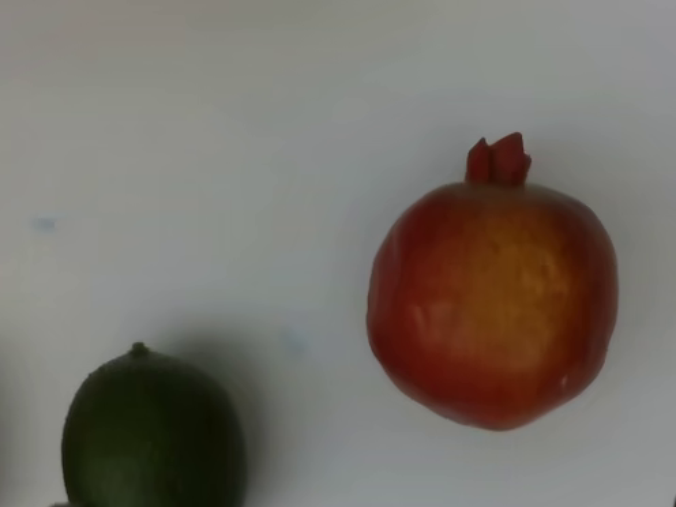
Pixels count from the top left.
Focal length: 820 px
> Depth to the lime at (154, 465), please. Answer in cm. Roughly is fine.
about 26 cm
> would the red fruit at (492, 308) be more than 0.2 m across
no
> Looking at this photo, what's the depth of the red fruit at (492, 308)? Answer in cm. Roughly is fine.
about 23 cm
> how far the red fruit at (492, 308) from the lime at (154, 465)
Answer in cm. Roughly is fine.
about 12 cm
